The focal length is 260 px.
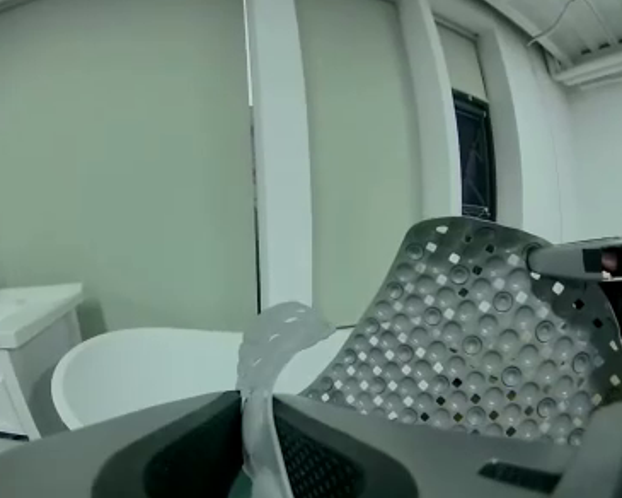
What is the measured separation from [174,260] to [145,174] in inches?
16.67

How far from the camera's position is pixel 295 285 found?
3.791 feet

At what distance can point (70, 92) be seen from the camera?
0.802 meters

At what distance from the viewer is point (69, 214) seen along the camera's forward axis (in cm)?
85.9

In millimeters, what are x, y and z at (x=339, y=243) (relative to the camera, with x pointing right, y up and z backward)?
(153, 32, -1386)

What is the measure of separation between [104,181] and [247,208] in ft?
2.272

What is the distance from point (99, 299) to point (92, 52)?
1.266m

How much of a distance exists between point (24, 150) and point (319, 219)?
5.059ft

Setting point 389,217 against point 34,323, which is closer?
point 34,323

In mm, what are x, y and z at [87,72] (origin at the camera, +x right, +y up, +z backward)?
(-1012, 905, -824)

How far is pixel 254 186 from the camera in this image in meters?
1.198

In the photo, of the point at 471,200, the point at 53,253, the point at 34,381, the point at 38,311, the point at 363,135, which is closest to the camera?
the point at 34,381

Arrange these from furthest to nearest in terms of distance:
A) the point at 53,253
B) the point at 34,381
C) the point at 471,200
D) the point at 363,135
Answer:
the point at 471,200, the point at 363,135, the point at 53,253, the point at 34,381

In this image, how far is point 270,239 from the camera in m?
1.094

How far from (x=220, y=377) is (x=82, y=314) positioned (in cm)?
76.0

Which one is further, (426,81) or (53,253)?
(426,81)

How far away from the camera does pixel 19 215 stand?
744 millimetres

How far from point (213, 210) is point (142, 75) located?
0.763m

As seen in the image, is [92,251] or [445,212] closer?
[92,251]

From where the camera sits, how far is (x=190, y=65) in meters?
1.023

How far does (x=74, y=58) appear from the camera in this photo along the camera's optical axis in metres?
0.782

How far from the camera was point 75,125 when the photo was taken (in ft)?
2.736

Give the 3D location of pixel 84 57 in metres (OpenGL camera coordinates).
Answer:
(-1.039, 1.003, -0.803)
